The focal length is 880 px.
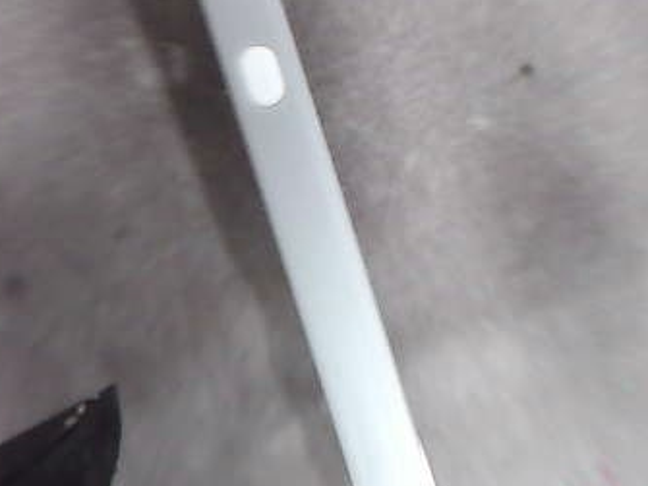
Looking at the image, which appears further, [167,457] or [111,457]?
[167,457]

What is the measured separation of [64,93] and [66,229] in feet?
0.118

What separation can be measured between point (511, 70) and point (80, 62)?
11.5cm

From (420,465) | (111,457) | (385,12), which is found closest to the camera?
(111,457)

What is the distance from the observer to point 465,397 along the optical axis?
0.740 feet

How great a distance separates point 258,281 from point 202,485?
52 mm

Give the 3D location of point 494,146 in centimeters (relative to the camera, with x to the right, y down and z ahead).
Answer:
(4.6, -2.7, 23.6)

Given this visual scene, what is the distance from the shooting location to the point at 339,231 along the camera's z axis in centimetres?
22.1

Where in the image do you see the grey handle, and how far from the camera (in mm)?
(308, 258), 221 mm

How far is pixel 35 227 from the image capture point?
23.2 cm

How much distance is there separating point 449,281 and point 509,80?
5.9 centimetres

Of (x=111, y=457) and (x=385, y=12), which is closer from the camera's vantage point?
(x=111, y=457)

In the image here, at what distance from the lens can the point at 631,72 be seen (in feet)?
0.789

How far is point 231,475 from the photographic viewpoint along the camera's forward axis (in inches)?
8.77

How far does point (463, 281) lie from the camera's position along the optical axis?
0.756 feet

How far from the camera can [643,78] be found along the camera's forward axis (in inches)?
9.45

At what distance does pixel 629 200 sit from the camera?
234mm

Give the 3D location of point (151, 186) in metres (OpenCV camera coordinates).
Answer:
(-0.044, -0.015, 0.234)
